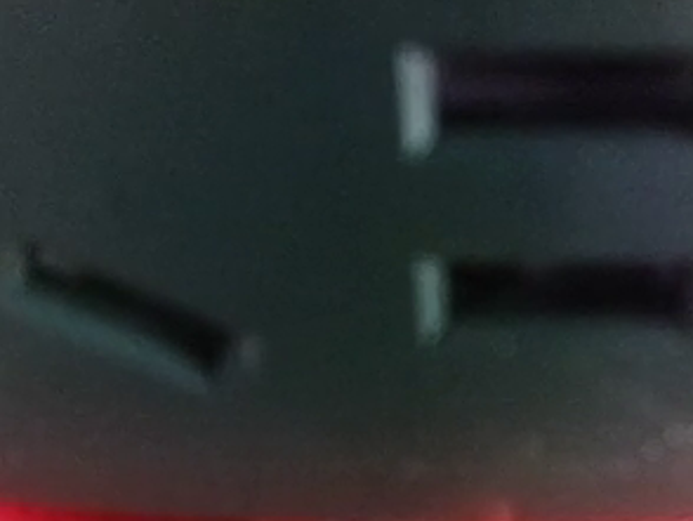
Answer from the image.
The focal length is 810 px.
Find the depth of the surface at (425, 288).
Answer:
Roughly 4.1 cm
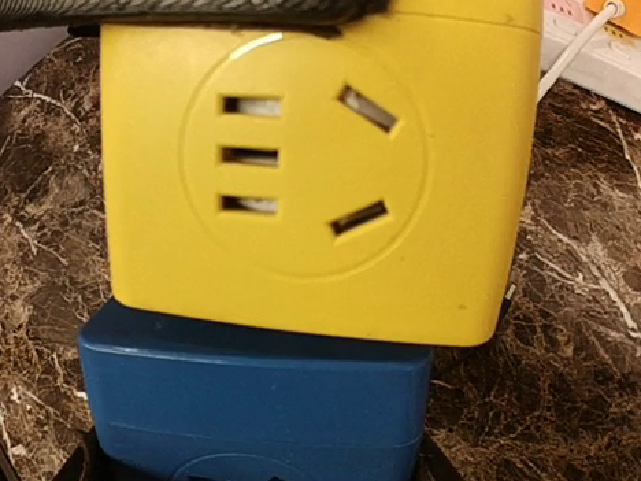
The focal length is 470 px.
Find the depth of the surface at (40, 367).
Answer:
Roughly 28.2 cm
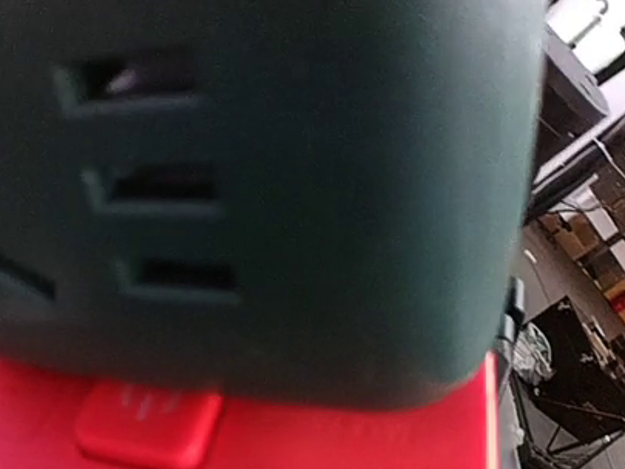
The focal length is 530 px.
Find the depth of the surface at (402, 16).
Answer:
Roughly 2.8 cm
